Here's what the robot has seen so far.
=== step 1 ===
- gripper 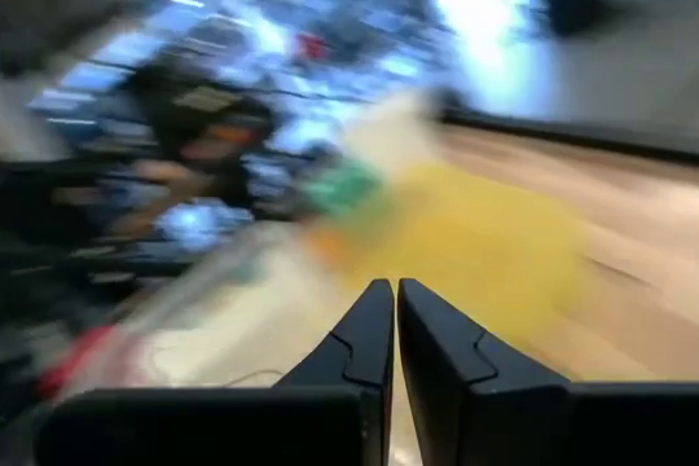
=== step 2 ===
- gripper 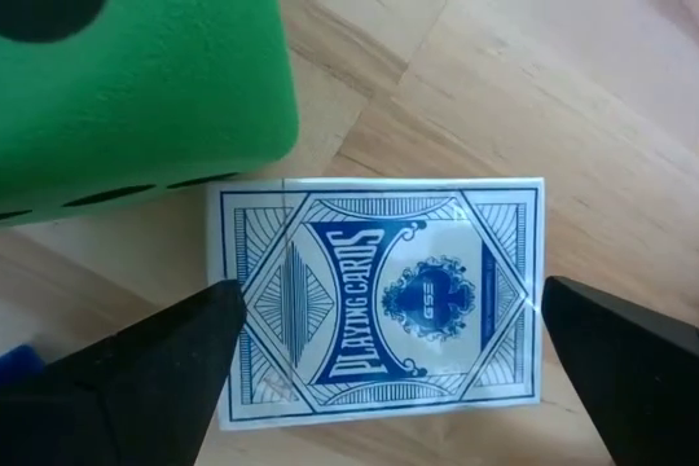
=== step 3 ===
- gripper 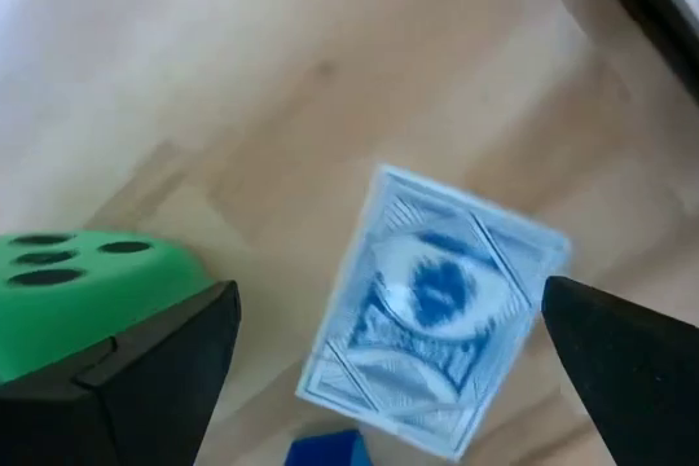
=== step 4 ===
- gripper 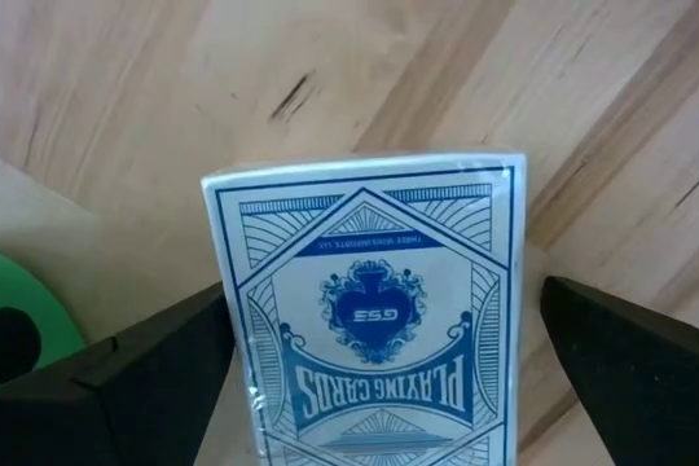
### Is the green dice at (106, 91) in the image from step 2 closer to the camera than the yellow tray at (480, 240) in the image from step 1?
yes

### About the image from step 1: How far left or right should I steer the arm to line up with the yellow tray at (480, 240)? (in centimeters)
11.0 cm right

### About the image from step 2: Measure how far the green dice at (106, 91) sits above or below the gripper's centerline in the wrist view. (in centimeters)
5.4 cm up

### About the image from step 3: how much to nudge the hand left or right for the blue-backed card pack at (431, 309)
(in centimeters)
1.3 cm right

